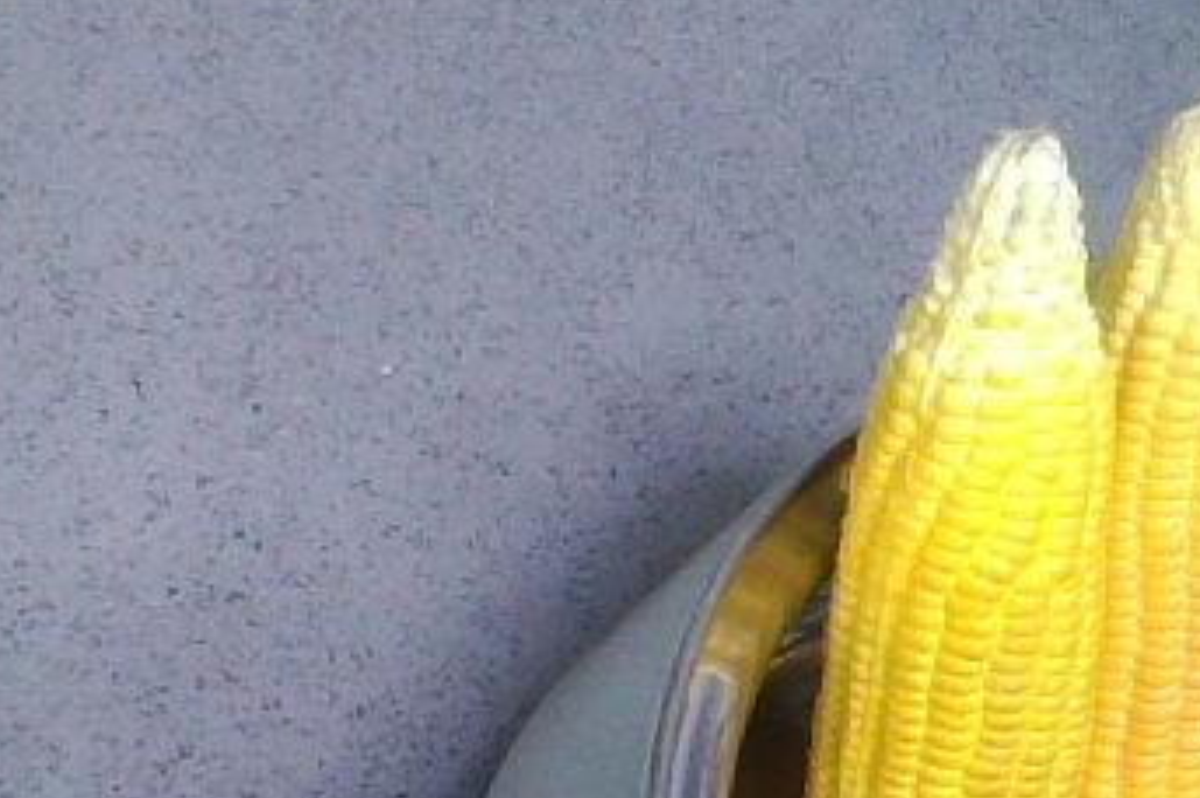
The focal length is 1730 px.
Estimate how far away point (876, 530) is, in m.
0.289
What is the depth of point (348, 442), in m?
0.441
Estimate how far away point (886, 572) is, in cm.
28.9
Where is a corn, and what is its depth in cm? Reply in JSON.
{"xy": [963, 614], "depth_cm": 28.5}
